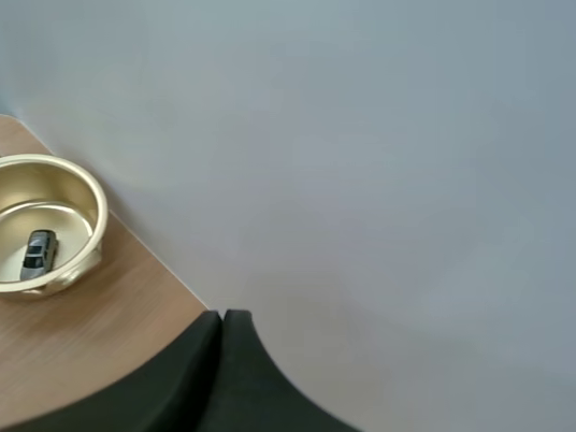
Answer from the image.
Report the depth value at the small dark toy car at column 37, row 254. Use centimeters. Round it. Answer: 39 cm
what's the real distance the small dark toy car at column 37, row 254 to the surface at column 171, row 110
Use centimeters. Round it. Answer: 23 cm
Please determine whether the surface at column 171, row 110 is closer to the camera than the surface at column 202, row 255. Answer: yep
Does the camera see the surface at column 498, row 402 from a shorter distance than the surface at column 49, row 133? Answer: yep
